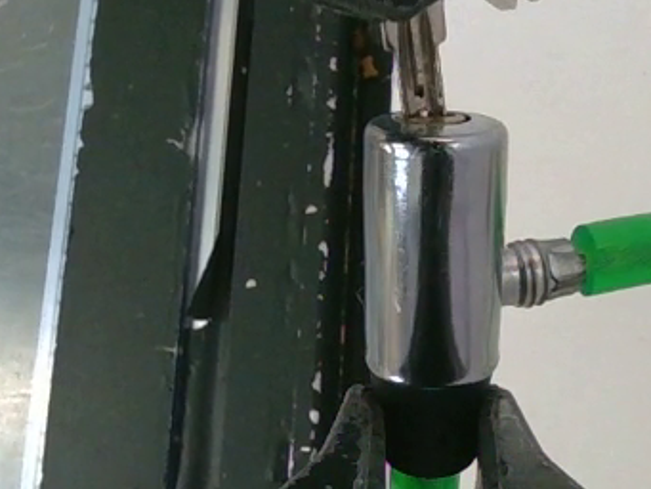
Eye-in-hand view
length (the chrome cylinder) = 4.0 cm
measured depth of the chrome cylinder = 11.4 cm
